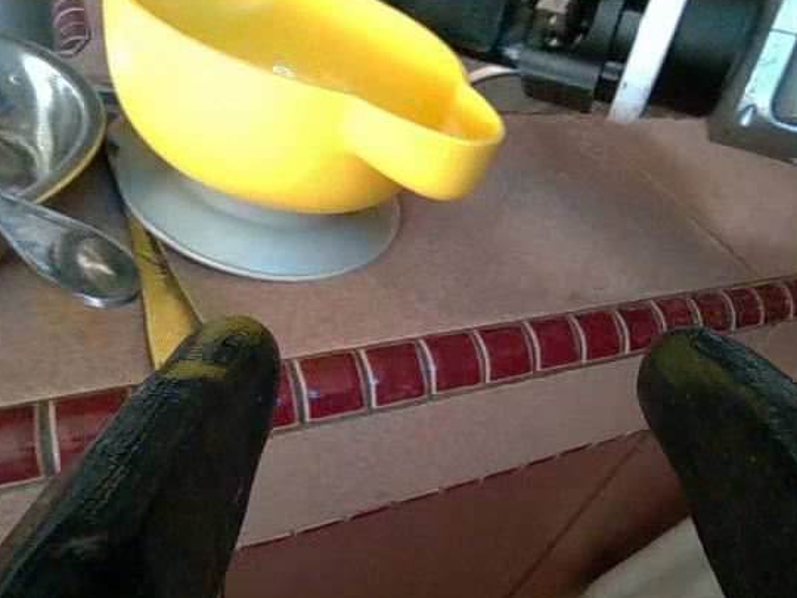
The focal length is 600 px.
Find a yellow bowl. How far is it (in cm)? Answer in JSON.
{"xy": [285, 89], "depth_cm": 14.2}
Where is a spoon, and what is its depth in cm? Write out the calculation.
Position in the image: (62, 248)
Endpoints: (21, 258), (51, 210)
Size in pixels = √((51 - 21)² + (258 - 210)²) = 57 px
True size ≈ 1.3 cm
Distance = focal length × true size / size in pixels = 600 × 1.3 / 57 = 13.7 cm
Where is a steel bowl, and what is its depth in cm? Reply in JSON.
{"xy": [22, 115], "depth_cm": 20.0}
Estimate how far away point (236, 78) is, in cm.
14.2
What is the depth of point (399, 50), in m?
0.21
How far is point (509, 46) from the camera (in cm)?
20.1
